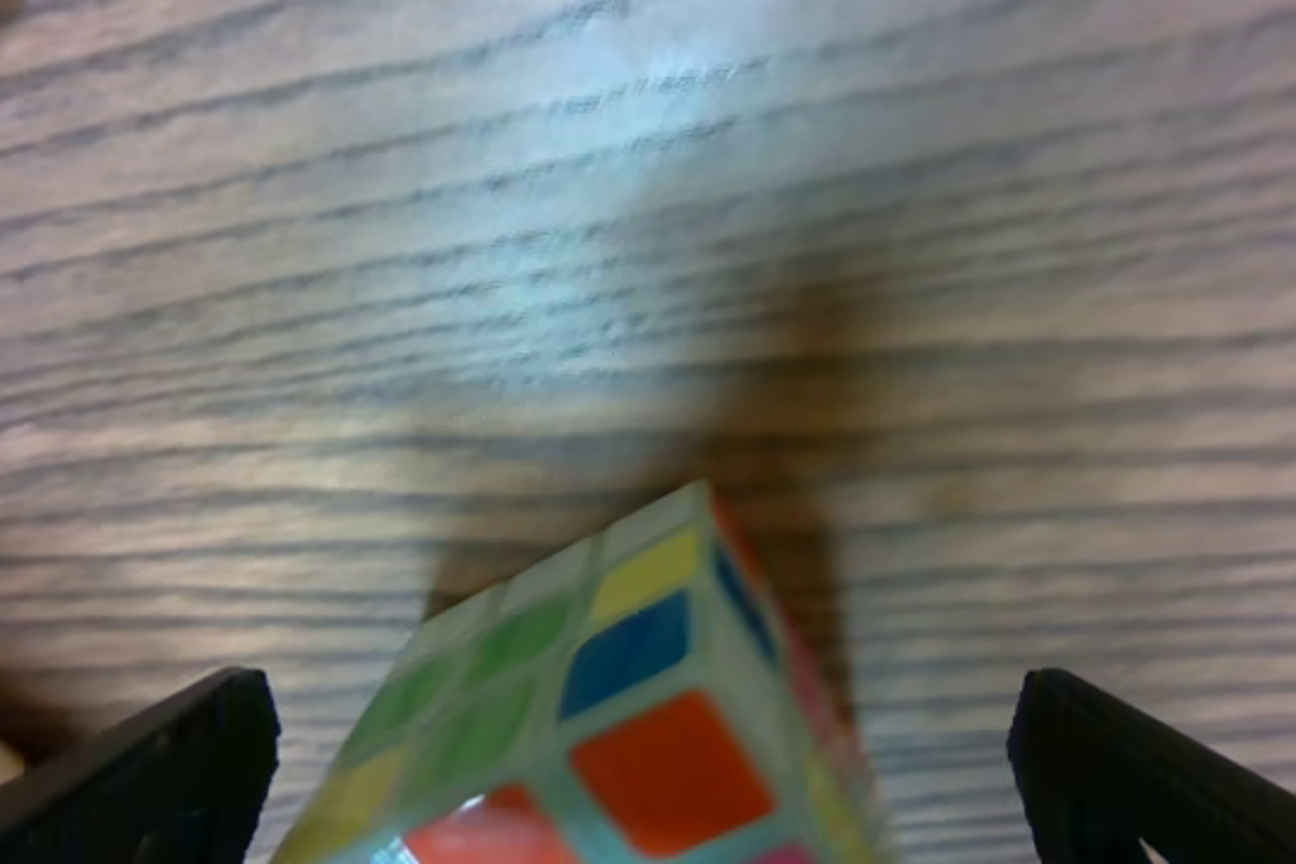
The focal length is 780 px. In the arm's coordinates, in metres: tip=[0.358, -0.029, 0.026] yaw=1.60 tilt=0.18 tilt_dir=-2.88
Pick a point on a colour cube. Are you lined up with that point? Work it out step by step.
Colour cube: at (603, 723)
Spot straight below the gripper: (629, 714)
Gap right in the image ≈ -0.002 m
Gap up in the image ≈ 0.013 m
Image right, in the arm's axes = (cos(yaw), sin(yaw)) = (cos(1.60), sin(1.60)) = (-0.029, 1.000)
Image up, in the arm's axes = (-sin(yaw), cos(yaw)) = (-1.000, -0.029)
Move = gap right × image right + gap up × image up = -0.002 × (-0.029, 1.000) + 0.013 × (-1.000, -0.029) = (-0.013, -0.002) m
Goal = tip + move = (0.358, -0.029) + (-0.013, -0.002) = (0.345, -0.031) m
Distance to move = √((-0.013)² + (-0.002)²) = 0.013 m
Lined up (within 0.02 m)? 0.013 < 0.02, so yes
